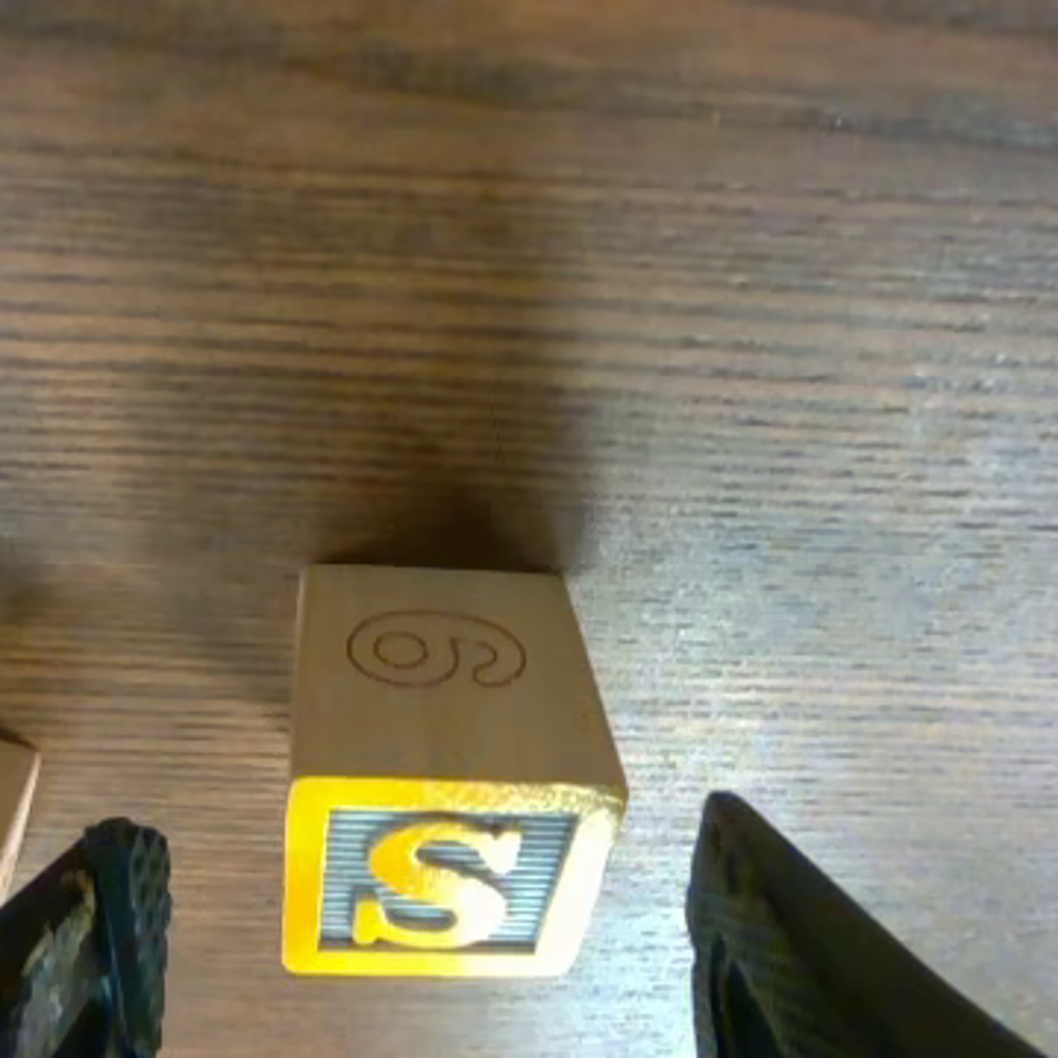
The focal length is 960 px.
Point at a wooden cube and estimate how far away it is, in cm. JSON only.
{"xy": [456, 768], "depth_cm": 8.9}
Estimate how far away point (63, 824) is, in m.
0.130
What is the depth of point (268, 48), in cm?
7.8
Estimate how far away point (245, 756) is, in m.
0.124
